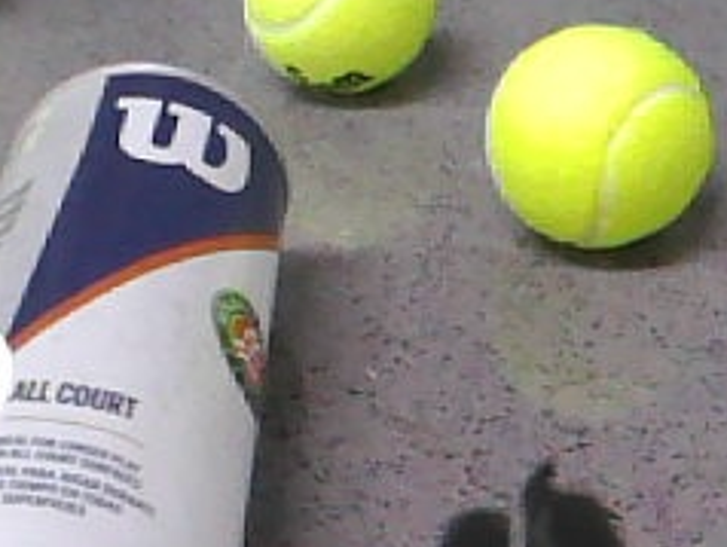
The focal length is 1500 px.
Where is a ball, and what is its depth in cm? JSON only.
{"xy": [603, 117], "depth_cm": 42.0}
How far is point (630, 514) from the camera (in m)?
0.353
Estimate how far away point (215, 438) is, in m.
0.295
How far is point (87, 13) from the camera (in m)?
0.617
